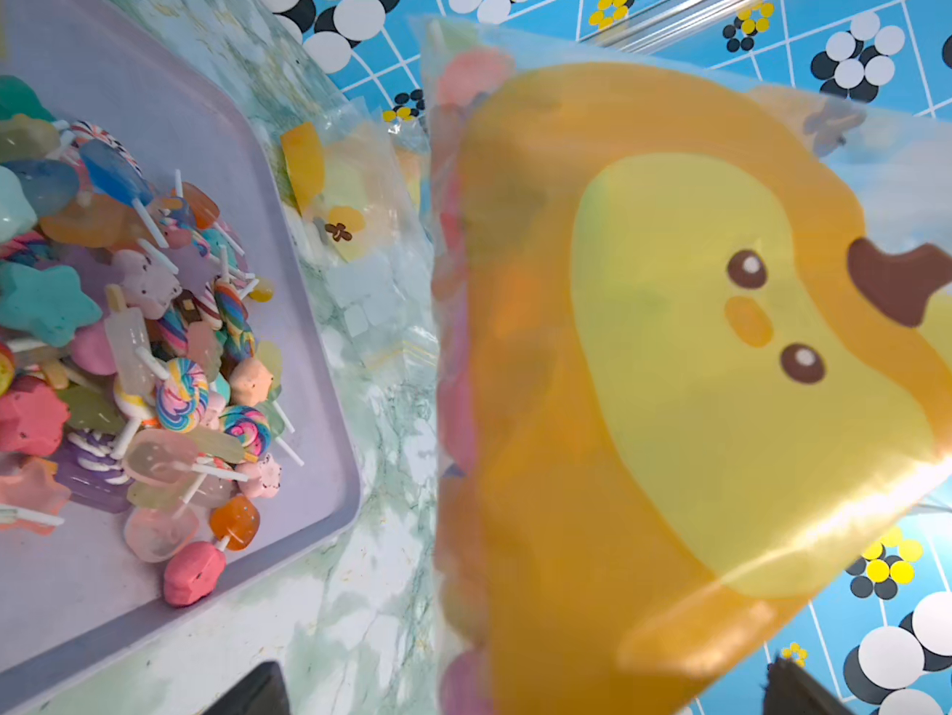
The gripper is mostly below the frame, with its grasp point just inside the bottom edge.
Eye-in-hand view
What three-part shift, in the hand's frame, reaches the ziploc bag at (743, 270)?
right 4.6 cm; up 6.7 cm; forward 3.8 cm
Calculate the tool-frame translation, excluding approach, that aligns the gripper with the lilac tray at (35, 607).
left 15.1 cm; down 3.2 cm
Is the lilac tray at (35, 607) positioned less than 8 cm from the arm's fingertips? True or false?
false
